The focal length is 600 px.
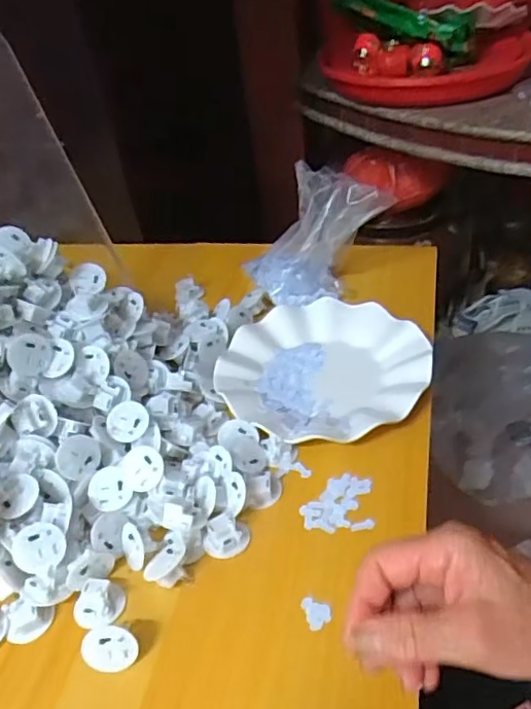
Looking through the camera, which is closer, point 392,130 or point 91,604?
point 91,604

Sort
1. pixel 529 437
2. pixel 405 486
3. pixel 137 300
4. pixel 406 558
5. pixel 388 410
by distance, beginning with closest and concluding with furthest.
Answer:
1. pixel 406 558
2. pixel 405 486
3. pixel 388 410
4. pixel 137 300
5. pixel 529 437

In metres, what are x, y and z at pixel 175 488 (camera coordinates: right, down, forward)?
(-0.065, 0.099, 0.441)

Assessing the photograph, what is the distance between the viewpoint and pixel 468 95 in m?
0.908

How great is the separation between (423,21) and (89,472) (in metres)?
0.887

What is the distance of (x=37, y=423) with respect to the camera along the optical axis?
1.474 feet

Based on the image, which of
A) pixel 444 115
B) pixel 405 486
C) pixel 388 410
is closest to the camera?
pixel 405 486

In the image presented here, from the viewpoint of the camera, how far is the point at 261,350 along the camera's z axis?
22.49 inches

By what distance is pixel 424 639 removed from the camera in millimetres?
271

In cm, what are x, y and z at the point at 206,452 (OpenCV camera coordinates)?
(-4.5, 7.7, 46.9)

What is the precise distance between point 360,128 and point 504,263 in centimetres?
54.7

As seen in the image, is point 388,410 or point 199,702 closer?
point 199,702

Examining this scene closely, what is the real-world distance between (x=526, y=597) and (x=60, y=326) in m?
0.418

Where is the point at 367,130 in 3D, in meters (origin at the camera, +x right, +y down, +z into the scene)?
(0.168, -0.361, 0.991)

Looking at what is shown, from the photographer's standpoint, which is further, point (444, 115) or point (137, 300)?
point (444, 115)

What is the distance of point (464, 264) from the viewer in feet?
4.355

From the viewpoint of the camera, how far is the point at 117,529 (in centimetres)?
43.4

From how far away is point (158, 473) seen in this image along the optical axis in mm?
443

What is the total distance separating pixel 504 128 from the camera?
0.840 metres

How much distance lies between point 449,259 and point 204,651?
1.095 metres

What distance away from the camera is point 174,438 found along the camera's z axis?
49.2 centimetres

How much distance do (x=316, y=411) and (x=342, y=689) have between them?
8.93 inches

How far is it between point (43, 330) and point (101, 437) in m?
0.115
